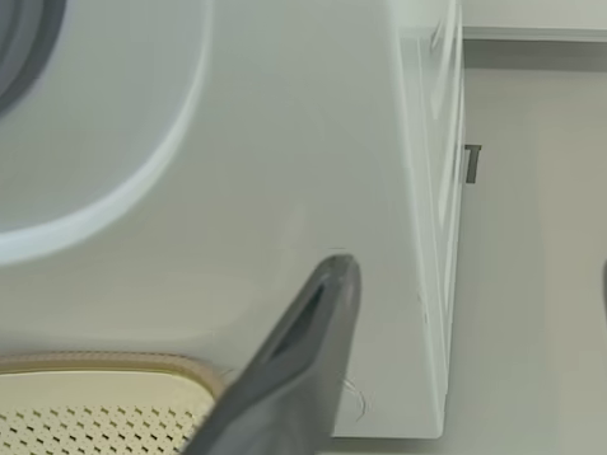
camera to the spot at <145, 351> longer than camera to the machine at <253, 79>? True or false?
true
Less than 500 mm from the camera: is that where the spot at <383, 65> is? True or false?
true
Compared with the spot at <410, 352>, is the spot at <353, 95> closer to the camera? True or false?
true
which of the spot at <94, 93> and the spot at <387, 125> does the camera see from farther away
the spot at <94, 93>
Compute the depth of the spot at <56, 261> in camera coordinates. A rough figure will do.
384 mm
